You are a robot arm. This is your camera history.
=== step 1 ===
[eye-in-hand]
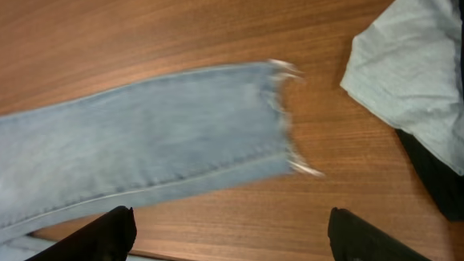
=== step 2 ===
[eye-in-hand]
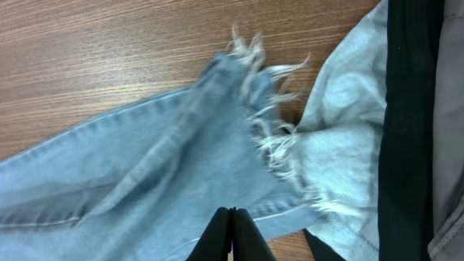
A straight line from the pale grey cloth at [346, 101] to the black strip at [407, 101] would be 3 centimeters long.
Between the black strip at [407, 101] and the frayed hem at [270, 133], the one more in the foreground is the black strip.
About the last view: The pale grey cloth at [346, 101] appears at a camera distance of 17 centimeters.
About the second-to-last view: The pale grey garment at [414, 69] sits 22 centimeters from the camera.
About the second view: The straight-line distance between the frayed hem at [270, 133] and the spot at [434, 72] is 10 centimeters.
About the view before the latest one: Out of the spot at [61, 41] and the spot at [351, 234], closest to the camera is the spot at [351, 234].
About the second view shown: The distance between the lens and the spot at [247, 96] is 19 centimeters.
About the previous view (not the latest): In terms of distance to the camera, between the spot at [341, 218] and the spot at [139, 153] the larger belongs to the spot at [139, 153].
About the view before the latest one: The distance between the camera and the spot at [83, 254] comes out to 7 centimeters.
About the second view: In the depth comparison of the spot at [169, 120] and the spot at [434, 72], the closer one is the spot at [434, 72].
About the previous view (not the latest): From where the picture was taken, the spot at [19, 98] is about 43 centimeters away.
